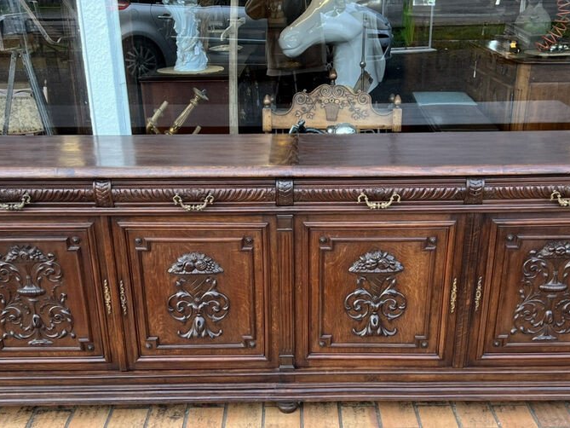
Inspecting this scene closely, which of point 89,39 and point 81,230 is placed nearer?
point 81,230

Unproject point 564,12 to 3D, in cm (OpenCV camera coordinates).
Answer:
(162, -117, 322)

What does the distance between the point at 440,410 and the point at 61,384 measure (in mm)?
1377

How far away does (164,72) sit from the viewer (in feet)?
9.74

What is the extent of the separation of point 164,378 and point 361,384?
0.70m

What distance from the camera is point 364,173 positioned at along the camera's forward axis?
1.70 m

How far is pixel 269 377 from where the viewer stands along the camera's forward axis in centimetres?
199

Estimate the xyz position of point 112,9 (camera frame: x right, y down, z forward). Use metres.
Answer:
(-0.77, -0.90, 2.49)

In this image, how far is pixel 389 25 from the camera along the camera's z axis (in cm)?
325

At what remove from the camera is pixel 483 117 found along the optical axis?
3307 mm

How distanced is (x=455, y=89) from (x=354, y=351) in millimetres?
2011

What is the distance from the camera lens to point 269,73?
10.3 ft

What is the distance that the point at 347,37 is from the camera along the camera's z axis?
3.12m

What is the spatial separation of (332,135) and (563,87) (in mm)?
1684

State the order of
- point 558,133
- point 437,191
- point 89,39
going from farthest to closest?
point 89,39 > point 558,133 > point 437,191

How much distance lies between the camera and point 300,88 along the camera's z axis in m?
3.17

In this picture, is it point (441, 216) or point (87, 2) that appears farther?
point (87, 2)

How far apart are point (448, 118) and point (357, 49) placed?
0.68 meters

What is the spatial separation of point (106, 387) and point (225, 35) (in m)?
1.90

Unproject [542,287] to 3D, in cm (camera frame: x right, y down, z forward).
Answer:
(86, 25, 186)

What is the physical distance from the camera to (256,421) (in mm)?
2011

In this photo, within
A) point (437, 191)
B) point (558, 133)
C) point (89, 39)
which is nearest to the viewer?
point (437, 191)
